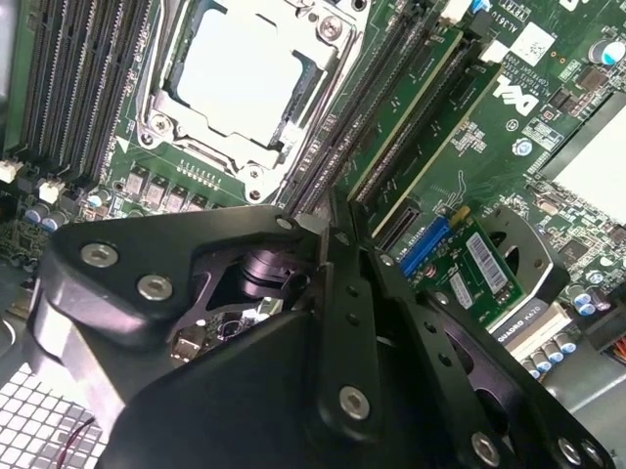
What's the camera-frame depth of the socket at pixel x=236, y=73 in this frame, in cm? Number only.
15.6

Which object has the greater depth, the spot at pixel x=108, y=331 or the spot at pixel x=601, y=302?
spot at pixel x=601, y=302

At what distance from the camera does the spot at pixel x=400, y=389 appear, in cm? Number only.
8.2

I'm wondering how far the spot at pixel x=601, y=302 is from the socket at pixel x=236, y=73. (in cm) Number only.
21.1

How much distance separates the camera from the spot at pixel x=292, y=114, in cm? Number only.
16.6

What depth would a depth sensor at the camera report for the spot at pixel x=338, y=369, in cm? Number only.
7.0

